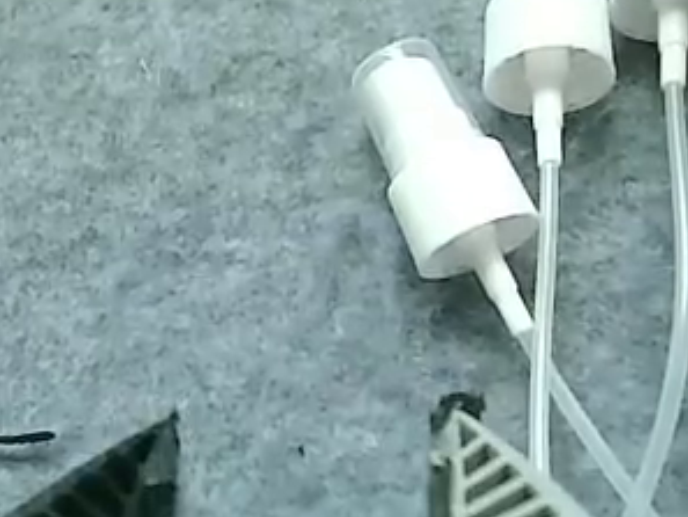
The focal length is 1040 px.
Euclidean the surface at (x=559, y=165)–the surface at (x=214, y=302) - 2.8 inches
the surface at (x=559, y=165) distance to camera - 8.1 inches
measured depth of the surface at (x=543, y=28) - 7.6 inches
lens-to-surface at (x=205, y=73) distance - 8.7 inches
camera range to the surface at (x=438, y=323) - 7.7 inches
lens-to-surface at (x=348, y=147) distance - 8.3 inches
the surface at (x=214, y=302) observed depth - 8.0 inches
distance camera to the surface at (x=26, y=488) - 7.7 inches
